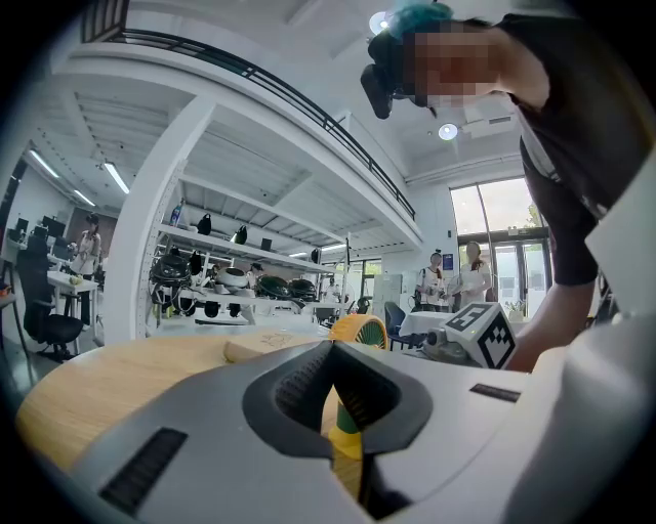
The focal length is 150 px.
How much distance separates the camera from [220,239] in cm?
101.9

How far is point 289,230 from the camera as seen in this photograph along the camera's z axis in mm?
1897

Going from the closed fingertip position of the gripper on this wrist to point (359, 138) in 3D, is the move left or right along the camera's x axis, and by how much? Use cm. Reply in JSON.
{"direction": "right", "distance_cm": 66.2}

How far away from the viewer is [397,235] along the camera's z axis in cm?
349.3

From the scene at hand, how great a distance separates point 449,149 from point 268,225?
18.371 ft

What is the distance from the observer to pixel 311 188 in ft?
8.283

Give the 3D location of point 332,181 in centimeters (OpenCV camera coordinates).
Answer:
(3.2, -111.3, 197.3)

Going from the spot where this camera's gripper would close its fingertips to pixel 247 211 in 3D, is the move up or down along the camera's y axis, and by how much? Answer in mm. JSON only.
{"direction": "up", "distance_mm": 574}

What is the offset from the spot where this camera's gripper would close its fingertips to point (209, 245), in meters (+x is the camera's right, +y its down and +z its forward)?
(-1.019, -0.204, 0.998)

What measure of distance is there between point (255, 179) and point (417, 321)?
304.5 centimetres

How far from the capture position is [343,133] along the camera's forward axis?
7.429ft

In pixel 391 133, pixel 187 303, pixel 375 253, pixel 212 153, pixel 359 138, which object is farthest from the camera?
pixel 375 253

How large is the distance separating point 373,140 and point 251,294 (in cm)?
445.4

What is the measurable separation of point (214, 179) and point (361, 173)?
258.0cm

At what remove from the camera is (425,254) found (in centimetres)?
404.4

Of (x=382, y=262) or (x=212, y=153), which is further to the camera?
(x=382, y=262)

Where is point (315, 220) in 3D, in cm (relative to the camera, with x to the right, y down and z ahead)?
(-36.9, -104.6, 372.0)

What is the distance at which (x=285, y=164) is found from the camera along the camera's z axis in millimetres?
1976

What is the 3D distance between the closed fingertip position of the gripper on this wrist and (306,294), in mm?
1632

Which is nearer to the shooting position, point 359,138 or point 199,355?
point 199,355

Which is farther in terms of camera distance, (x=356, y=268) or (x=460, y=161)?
(x=356, y=268)

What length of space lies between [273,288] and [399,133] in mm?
5036

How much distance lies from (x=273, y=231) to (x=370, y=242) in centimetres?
360.8

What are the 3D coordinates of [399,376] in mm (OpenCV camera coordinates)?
(36, 59, 66)

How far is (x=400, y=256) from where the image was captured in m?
4.565

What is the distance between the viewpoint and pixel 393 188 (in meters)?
3.610

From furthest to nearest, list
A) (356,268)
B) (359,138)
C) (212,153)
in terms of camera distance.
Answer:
1. (356,268)
2. (359,138)
3. (212,153)
